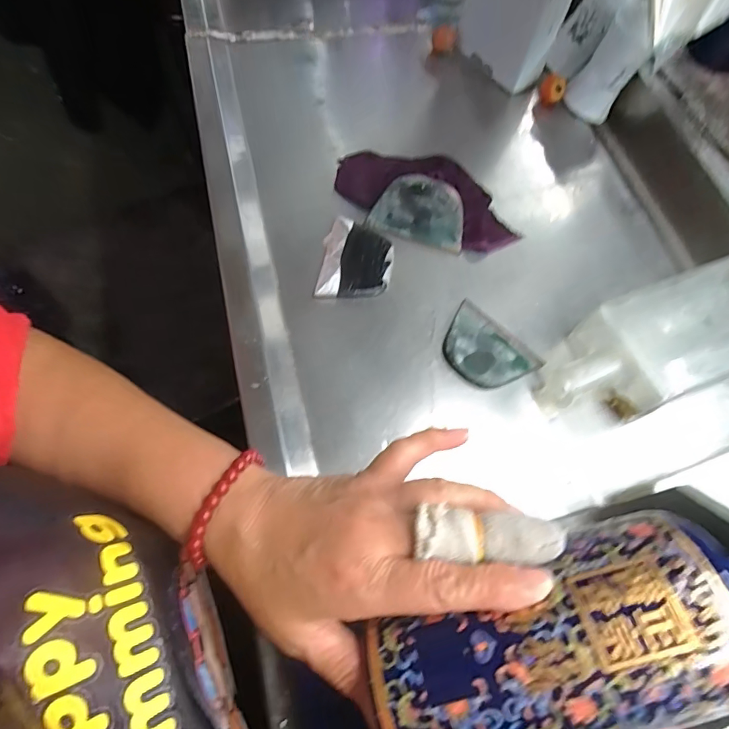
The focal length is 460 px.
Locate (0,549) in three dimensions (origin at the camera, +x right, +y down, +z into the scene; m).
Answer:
(-0.130, 0.066, 0.168)

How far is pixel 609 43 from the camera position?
0.494 meters

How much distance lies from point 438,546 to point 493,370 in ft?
0.645

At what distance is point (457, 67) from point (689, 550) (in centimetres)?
57.3

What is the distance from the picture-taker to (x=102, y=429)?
263 mm

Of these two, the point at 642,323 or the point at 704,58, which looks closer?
the point at 642,323

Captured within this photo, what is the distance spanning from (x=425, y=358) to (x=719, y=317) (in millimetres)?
234

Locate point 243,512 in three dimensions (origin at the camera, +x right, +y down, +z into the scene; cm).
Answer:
(-6.0, 7.4, 23.2)

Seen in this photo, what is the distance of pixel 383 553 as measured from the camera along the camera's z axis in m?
0.204

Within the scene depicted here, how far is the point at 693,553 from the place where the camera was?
0.191 meters

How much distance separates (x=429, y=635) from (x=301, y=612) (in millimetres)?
57

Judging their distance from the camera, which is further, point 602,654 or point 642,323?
point 642,323

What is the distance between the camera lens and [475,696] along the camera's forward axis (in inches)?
7.19

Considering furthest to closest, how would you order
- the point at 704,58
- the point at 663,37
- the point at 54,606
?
the point at 704,58, the point at 663,37, the point at 54,606

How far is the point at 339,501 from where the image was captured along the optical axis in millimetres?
226

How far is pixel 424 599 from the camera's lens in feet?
0.631

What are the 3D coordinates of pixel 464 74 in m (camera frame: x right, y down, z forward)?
(0.120, -0.347, 0.565)

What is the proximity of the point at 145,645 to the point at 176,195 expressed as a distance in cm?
128.0

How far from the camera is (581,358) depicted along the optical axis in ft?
1.167

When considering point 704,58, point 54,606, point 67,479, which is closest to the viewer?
point 54,606

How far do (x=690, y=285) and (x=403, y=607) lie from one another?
349mm

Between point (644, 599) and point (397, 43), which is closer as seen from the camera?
point (644, 599)

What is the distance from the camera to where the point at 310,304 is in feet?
1.316
